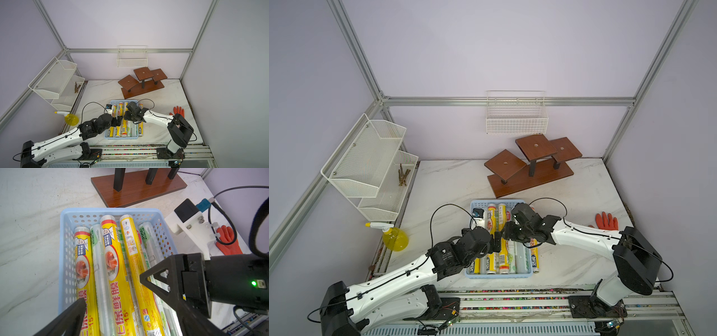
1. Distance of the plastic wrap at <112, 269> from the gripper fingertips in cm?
10.2 centimeters away.
